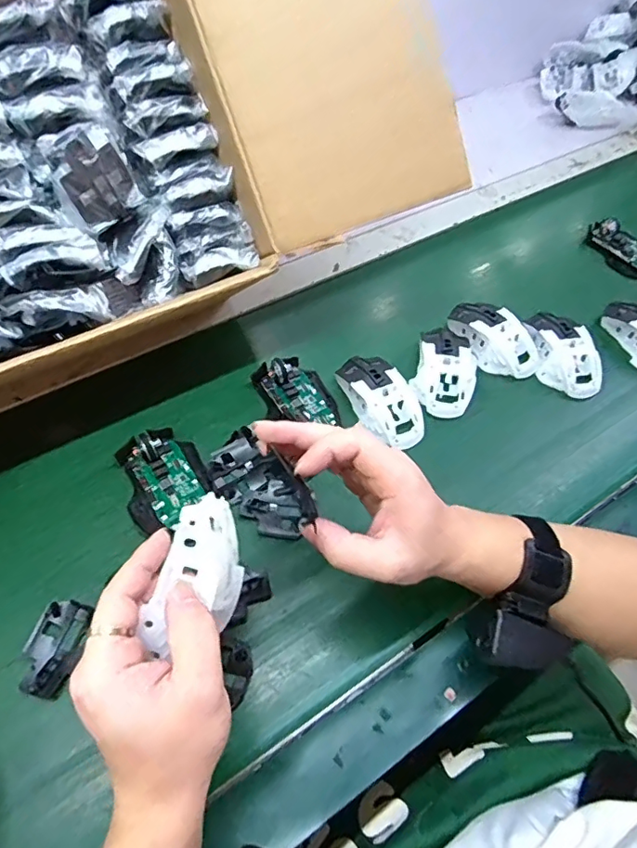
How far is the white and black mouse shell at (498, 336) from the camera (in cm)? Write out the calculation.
Edges: (466, 303), (524, 379)
True size ≈ 10.7 cm
Size in pixels = sqrt((524 - 466)^2 + (379 - 303)^2) = 96 px
Focal length ≈ 520 px
Depth = focal length * true size / size in pixels = 520 * 10.7 / 96 = 58.0 cm
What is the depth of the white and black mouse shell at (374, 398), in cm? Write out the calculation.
Edges: (355, 356), (407, 450)
True size ≈ 10.9 cm
Size in pixels = sqrt((407 - 355)^2 + (450 - 356)^2) = 107 px
Depth = focal length * true size / size in pixels = 520 * 10.9 / 107 = 53.0 cm
